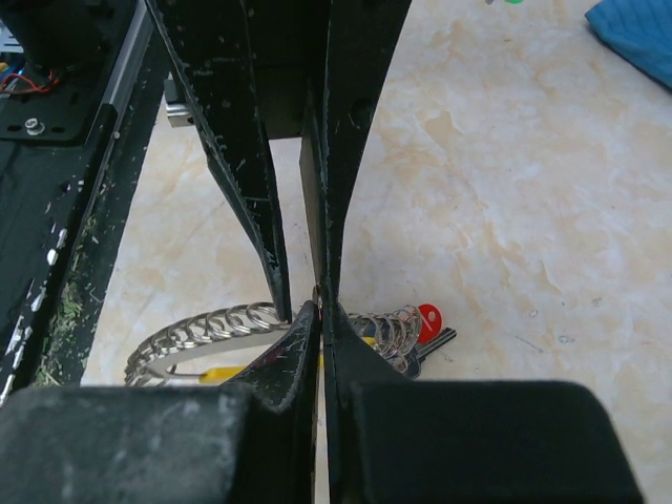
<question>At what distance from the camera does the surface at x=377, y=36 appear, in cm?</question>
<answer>The surface at x=377, y=36 sits about 10.6 centimeters away.</answer>
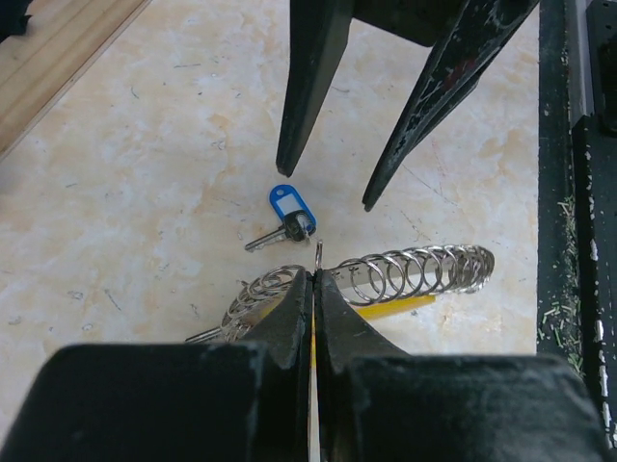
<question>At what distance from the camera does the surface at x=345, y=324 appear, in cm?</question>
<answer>The surface at x=345, y=324 sits about 9.1 centimeters away.</answer>
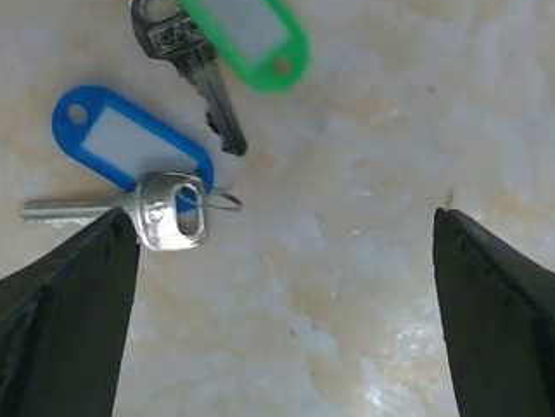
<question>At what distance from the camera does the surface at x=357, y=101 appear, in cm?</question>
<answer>The surface at x=357, y=101 sits about 19.5 centimeters away.</answer>
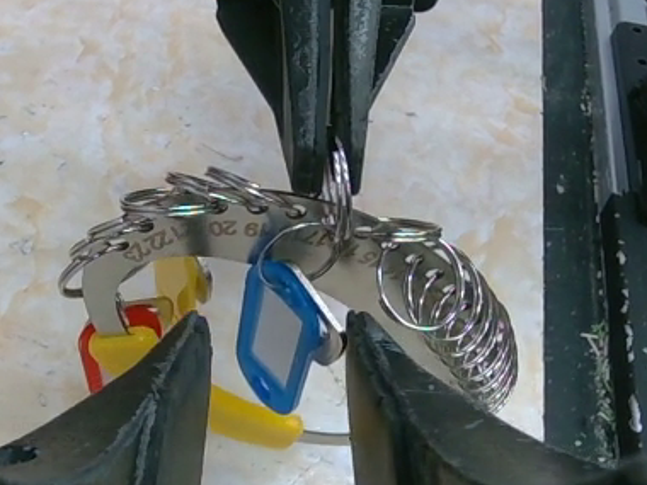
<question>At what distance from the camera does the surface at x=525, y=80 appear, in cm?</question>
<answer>The surface at x=525, y=80 sits about 47.0 centimeters away.</answer>
